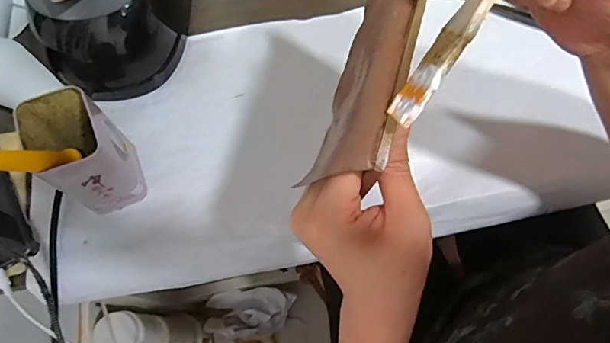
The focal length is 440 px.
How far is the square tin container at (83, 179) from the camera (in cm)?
41.6
